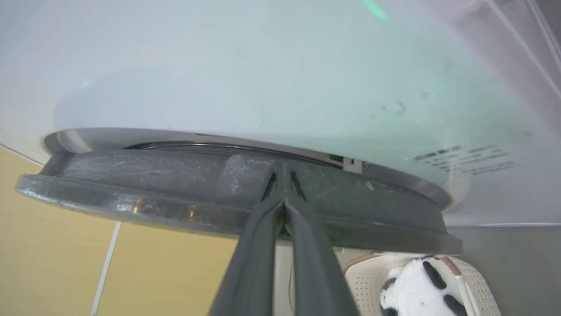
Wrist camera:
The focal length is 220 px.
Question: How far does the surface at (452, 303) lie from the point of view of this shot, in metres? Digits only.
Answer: 0.357

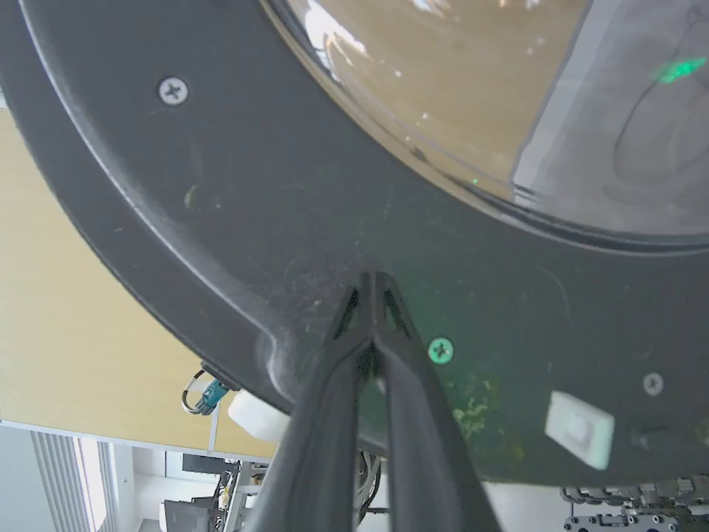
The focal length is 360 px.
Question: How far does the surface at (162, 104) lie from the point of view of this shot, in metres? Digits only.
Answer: 0.116

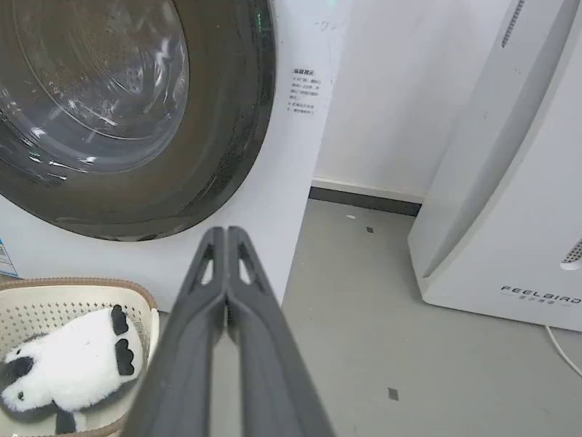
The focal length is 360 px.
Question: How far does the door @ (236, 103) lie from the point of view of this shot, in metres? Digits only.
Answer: 0.364

